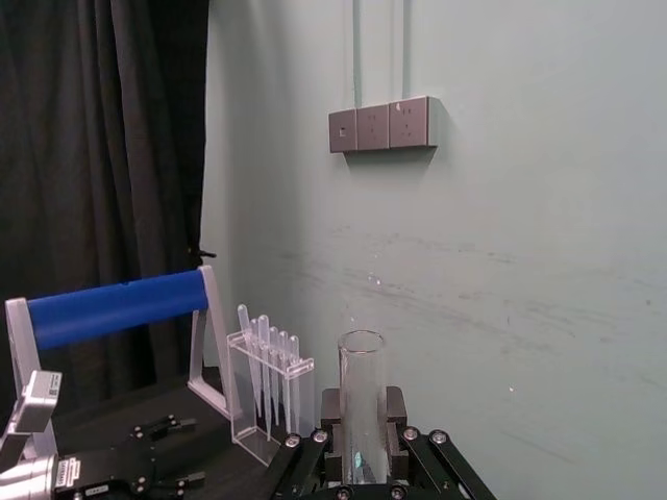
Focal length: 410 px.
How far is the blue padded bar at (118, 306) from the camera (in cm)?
63.8
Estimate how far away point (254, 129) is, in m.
1.242
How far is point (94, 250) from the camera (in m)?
1.103
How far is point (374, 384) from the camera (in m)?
0.148
